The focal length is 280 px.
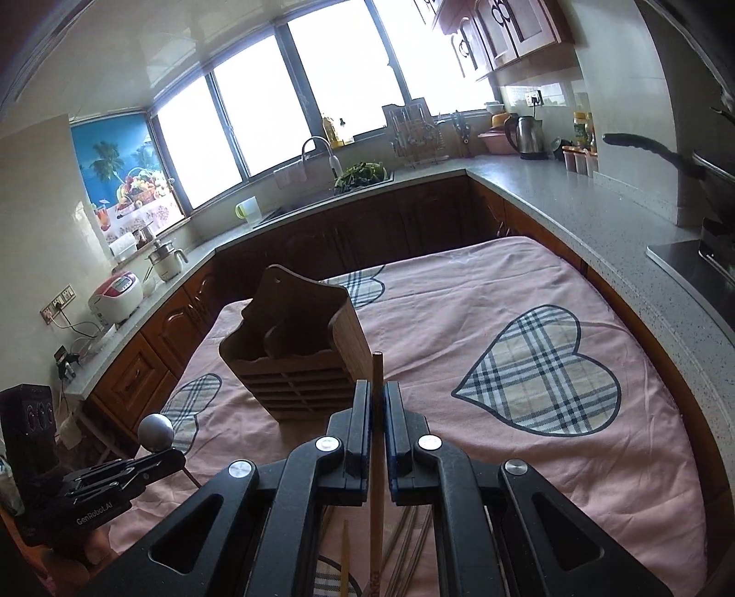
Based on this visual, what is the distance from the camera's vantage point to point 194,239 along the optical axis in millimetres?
1952

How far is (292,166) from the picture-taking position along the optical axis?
1628 millimetres

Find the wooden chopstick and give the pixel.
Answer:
(375, 436)

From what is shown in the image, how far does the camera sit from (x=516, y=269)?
0.455m

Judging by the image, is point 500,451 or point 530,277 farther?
point 530,277

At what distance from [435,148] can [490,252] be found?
119.3cm

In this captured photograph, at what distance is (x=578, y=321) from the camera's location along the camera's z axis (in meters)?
0.306

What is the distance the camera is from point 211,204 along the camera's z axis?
1.834 m

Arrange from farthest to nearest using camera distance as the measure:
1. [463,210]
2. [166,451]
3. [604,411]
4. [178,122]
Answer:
[178,122]
[463,210]
[604,411]
[166,451]

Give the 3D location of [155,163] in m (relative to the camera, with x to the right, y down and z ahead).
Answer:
(-1.829, -1.277, 1.584)

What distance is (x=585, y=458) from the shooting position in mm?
179

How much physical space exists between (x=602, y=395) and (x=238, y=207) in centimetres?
189.4

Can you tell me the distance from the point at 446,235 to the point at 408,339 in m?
1.047

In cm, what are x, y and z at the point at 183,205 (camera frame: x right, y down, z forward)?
(-166.2, -96.1, 192.2)

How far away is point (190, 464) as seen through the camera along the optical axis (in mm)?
304

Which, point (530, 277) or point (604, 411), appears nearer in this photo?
point (604, 411)

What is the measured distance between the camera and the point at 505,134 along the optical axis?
1.069 m
